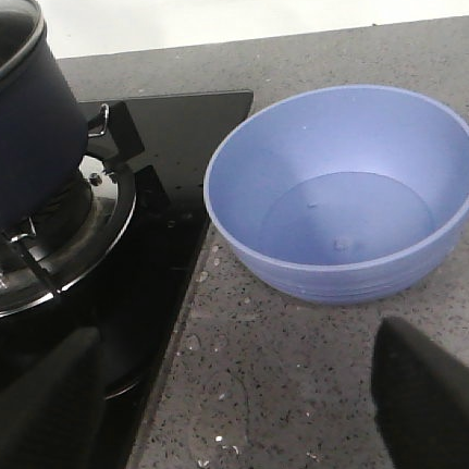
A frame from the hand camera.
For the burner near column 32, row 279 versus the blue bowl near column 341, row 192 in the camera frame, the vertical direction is down.
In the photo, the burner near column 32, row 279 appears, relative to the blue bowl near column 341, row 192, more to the left.
